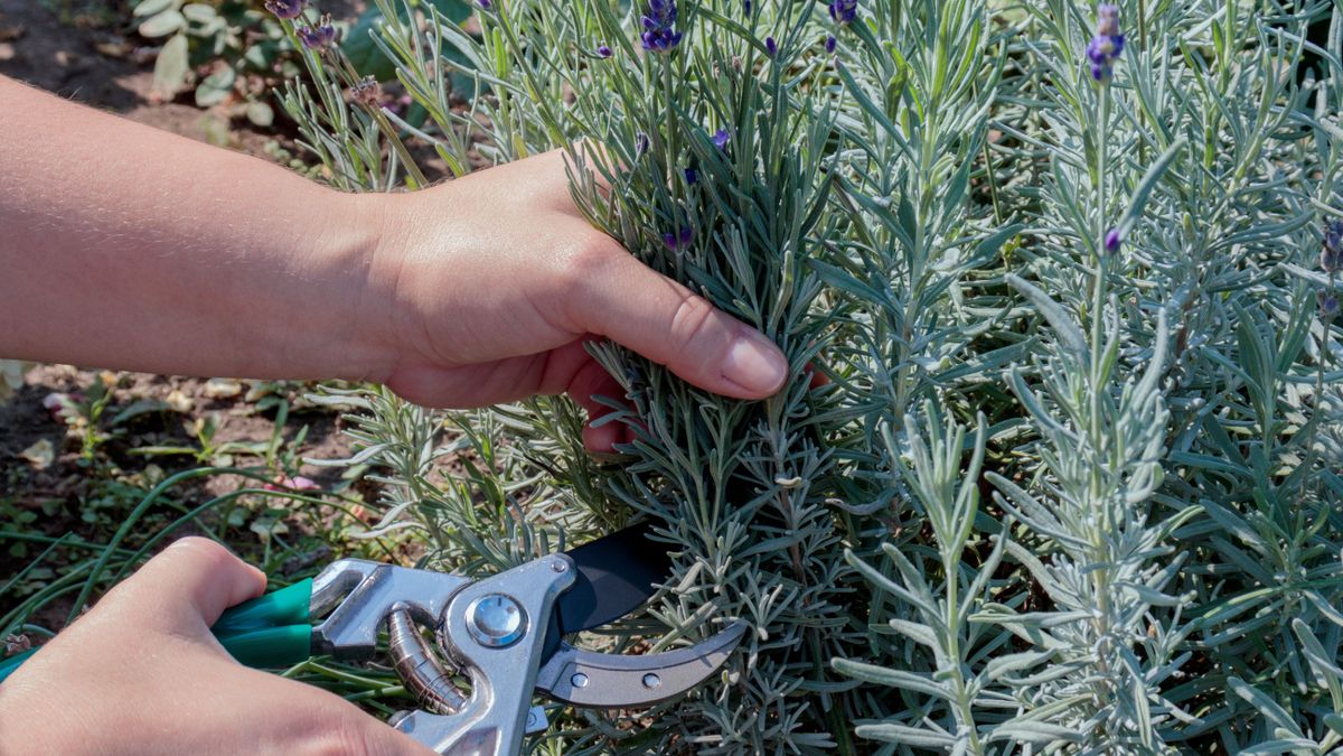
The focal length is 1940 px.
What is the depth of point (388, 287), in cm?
64.5
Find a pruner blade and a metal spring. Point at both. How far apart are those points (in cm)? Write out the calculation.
Pruner blade: pixel (632, 671), depth ~ 58.1 cm
Metal spring: pixel (421, 666), depth ~ 59.1 cm
Offset across the image ~ 6.5 cm
Depth offset = 59.1 - 58.1 = 1.0 cm
Distance = sqrt(offset across the image**2 + depth offset**2) = sqrt(6.5**2 + 1.0**2) = 6.6 cm
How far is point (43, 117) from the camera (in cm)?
67.1
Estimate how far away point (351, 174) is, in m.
0.733
